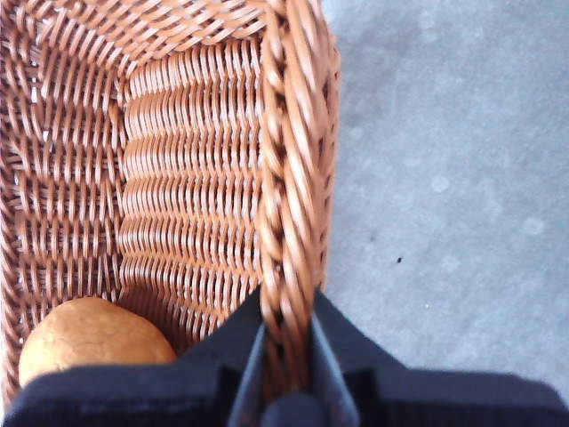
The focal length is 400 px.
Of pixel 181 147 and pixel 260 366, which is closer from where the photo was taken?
pixel 260 366

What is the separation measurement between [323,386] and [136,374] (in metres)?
0.047

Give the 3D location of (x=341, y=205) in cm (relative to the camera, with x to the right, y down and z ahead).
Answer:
(3.9, -0.6, 31.1)

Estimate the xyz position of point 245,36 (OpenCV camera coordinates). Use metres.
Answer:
(-0.020, -0.077, 0.175)

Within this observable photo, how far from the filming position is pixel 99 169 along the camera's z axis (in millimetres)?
224

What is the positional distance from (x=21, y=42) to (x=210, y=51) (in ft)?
0.302

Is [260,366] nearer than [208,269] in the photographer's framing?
Yes

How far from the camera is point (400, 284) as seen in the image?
28.4 cm

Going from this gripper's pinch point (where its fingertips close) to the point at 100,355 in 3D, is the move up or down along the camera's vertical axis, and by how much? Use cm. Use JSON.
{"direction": "down", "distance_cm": 3.1}

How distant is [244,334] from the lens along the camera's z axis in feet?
0.299

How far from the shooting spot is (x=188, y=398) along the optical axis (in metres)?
0.053

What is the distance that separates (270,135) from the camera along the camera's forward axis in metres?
0.097

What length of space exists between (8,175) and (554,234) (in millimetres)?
301

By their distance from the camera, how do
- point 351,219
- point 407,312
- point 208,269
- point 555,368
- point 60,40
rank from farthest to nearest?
point 351,219
point 407,312
point 555,368
point 60,40
point 208,269

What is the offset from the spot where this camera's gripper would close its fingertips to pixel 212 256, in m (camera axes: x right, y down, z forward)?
(-0.035, -0.006, 0.044)

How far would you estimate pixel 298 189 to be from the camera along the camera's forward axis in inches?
3.73

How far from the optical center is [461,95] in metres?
0.278

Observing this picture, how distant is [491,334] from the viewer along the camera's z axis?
0.835 ft

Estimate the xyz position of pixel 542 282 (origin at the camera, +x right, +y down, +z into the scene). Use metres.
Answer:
(0.153, 0.043, 0.245)

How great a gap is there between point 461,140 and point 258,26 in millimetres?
172

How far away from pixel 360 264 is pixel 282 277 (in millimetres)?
211

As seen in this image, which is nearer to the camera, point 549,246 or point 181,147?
point 181,147

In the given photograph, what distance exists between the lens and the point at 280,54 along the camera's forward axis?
98 millimetres

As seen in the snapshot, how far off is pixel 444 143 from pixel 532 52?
77mm

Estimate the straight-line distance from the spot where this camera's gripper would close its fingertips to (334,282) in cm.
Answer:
17.9

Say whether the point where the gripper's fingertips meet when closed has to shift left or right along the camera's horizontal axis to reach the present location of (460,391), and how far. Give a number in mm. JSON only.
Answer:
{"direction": "right", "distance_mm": 23}

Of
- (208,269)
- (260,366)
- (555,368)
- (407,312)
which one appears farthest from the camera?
(407,312)
